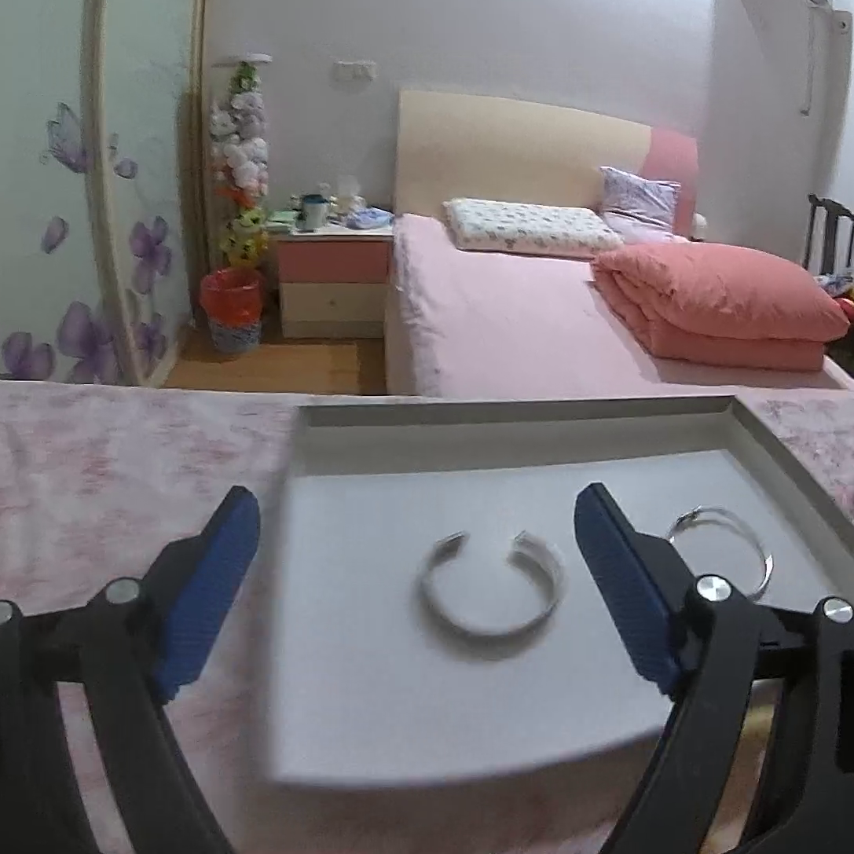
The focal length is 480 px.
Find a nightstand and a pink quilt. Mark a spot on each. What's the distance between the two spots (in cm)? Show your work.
Nightstand: at (335, 269), depth ~ 182.6 cm
Pink quilt: at (34, 493), depth ~ 22.5 cm
Difference across the image ~ 47.1 cm
Depth difference = 182.6 - 22.5 = 160.1 cm
Total distance = sqrt(difference across the image**2 + depth difference**2) = sqrt(47.1**2 + 160.1**2) = 166.9 cm
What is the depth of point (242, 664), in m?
0.167
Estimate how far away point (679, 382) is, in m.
1.035
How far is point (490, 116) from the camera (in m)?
1.838
